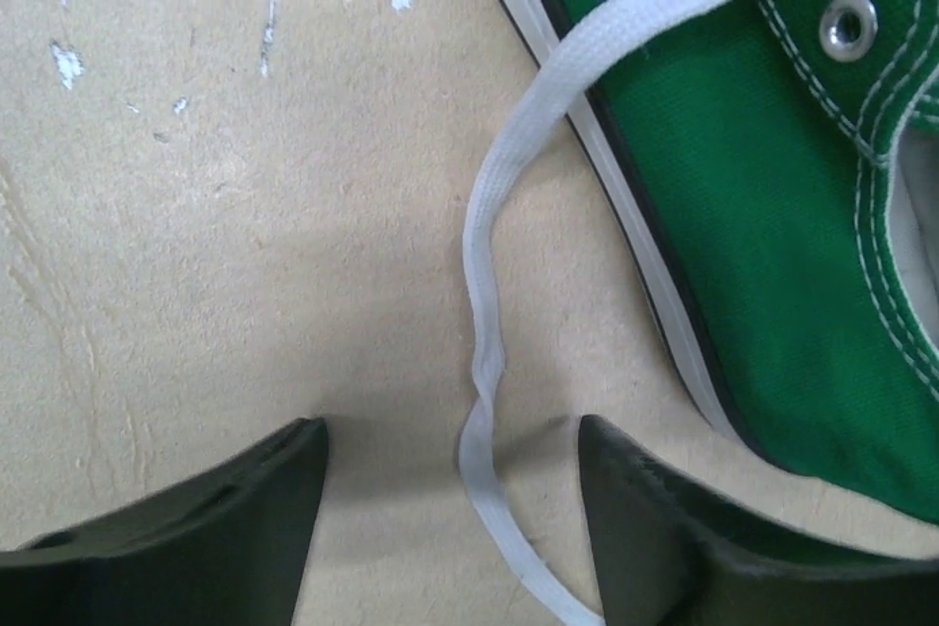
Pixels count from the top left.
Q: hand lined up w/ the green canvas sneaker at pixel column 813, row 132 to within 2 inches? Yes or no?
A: no
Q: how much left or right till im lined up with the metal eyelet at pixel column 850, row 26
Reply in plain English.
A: That's 2.7 inches to the right.
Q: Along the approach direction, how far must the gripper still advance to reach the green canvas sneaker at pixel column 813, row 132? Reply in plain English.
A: About 0.6 inches, forward only.
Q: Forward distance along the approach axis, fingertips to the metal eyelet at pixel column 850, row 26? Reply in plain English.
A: About 0.7 inches.
